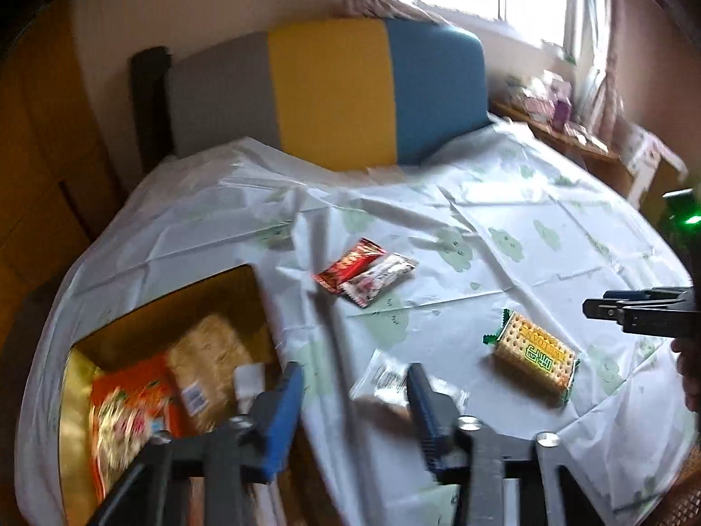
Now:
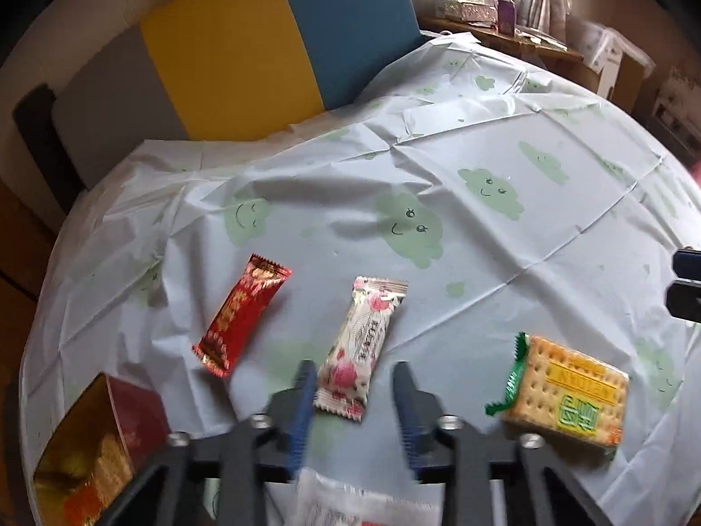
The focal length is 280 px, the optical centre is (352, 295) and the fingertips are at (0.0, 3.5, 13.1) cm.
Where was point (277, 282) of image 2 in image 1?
[378, 254]
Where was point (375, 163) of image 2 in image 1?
[439, 211]
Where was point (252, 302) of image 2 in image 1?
[364, 259]
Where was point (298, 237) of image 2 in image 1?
[388, 238]
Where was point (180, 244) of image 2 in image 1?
[307, 218]
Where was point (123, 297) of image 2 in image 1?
[241, 238]
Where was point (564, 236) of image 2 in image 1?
[547, 278]
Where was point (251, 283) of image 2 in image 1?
[362, 250]
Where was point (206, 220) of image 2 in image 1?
[330, 210]
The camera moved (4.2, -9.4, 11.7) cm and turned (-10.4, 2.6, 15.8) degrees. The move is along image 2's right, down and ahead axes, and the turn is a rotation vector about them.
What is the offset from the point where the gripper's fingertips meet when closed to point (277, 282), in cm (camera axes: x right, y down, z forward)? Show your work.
In image 1: (378, 254)
Lens distortion: small
Without the rotation = (378, 254) rotated by (10.4, -2.6, -15.8) degrees = (346, 197)
Shift in y = 197 − 282 = -85 px
Pixels from centre = 197 − 295 = -98 px
Depth = (focal length × move down − pixels from centre × move ahead) ÷ shift = (280 × (-9.4) − (-98) × 11.7) ÷ (-85) = (-2632 − (-1146.6)) ÷ (-85) = -1485.4 ÷ (-85) = 17.5 cm
Right of the camera ≈ -4.8 cm
Down from the camera ≈ -0.9 cm
From the fingertips = (right, down, depth) − fingertips = (-4.8, -0.9, 17.5) − (0.0, 3.5, 13.1) = (-4.8, -4.4, 4.4) cm
If I closed now, would that point be between the fingertips? no
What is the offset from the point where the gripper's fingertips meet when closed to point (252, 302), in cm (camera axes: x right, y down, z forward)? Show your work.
In image 1: (364, 259)
Lens distortion: small
Without the rotation = (364, 259) rotated by (10.4, -2.6, -15.8) degrees = (334, 206)
Shift in y = 206 − 302 = -96 px
Pixels from centre = 206 − 295 = -89 px
Depth = (focal length × move down − pixels from centre × move ahead) ÷ shift = (280 × (-9.4) − (-89) × 11.7) ÷ (-96) = (-2632 − (-1041.3)) ÷ (-96) = -1590.7 ÷ (-96) = 16.6 cm
Right of the camera ≈ -6.2 cm
Down from the camera ≈ 0.4 cm
From the fingertips = (right, down, depth) − fingertips = (-6.2, 0.4, 16.6) − (0.0, 3.5, 13.1) = (-6.2, -3.1, 3.5) cm
If I closed now, would that point be between the fingertips? no
